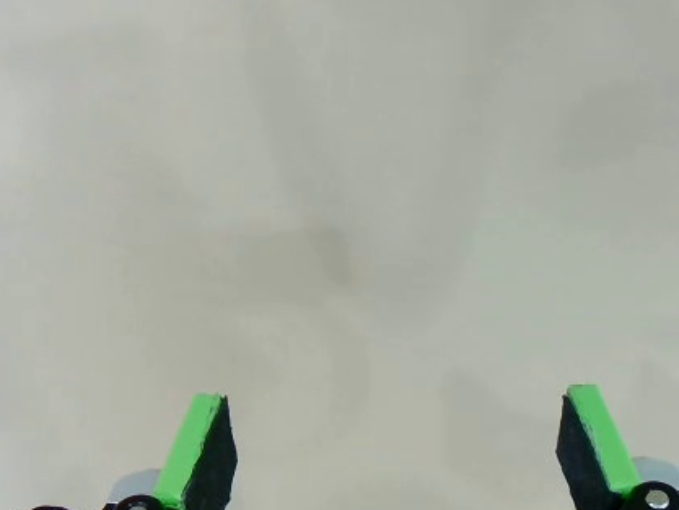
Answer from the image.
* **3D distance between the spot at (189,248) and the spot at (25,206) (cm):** 8.9
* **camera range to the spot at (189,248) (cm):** 27.1
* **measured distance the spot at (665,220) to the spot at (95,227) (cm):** 29.1
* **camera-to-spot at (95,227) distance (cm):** 26.8
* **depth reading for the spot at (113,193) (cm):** 26.7
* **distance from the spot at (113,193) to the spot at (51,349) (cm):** 8.5
